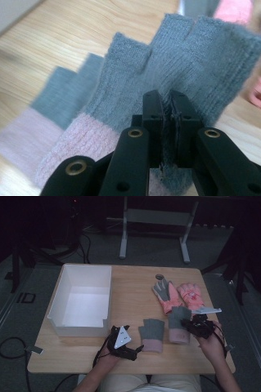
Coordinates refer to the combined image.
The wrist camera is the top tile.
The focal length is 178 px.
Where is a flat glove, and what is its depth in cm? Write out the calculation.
Position in the image: (34, 118)
Edge pixels: (10, 161), (96, 56)
Size in pixels = √((96 - 10)² + (161 - 56)²) = 136 px
True size ≈ 15.8 cm
Distance from the camera = focal length × true size / size in pixels = 178 × 15.8 / 136 = 20.7 cm
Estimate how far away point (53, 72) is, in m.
0.231
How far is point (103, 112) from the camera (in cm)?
16.4
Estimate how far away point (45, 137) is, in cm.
19.6
